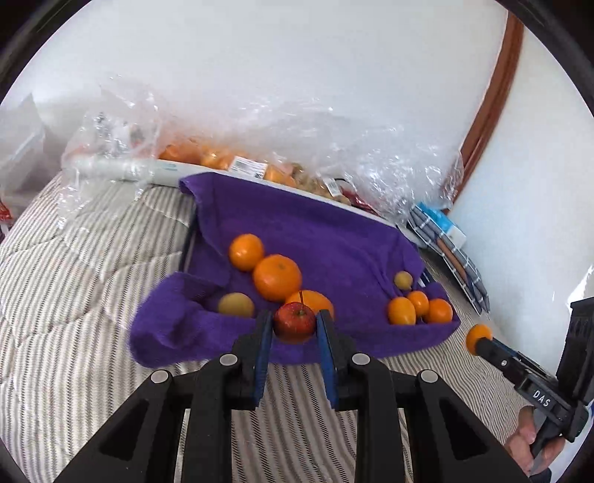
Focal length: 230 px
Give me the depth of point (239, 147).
14 inches.
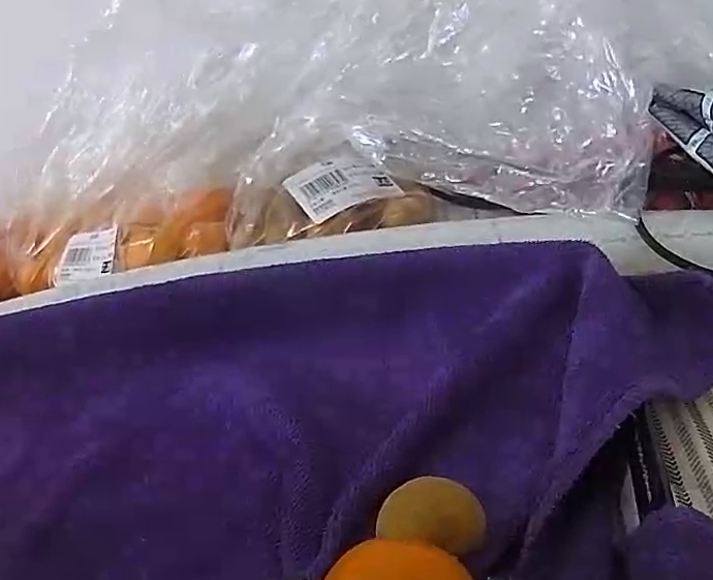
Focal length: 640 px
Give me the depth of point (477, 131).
11 inches.
